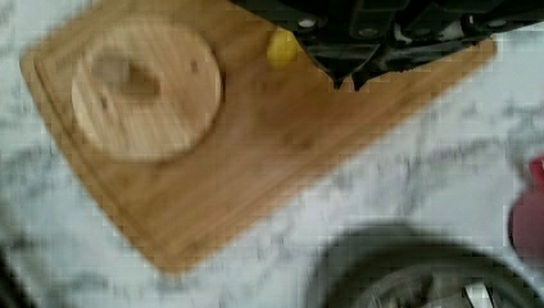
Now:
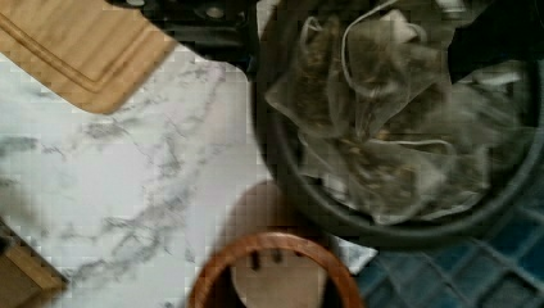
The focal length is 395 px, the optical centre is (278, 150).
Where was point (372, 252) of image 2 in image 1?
out of view
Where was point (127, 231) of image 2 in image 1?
out of view
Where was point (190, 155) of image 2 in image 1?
out of view
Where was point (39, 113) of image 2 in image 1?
[118, 266]
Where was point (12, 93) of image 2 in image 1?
[100, 244]
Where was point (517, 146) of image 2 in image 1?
out of view
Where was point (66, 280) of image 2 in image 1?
out of view
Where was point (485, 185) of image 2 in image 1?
out of view
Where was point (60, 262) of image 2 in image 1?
out of view
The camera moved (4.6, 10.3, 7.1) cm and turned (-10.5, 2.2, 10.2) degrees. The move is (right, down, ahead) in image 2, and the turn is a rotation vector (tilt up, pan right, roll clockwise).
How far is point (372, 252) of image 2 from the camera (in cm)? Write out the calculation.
In image 1: out of view, so can't triangulate
Estimated depth: about 35.0 cm
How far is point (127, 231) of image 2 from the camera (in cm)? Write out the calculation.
In image 1: out of view, so can't triangulate
Estimated depth: about 35.1 cm
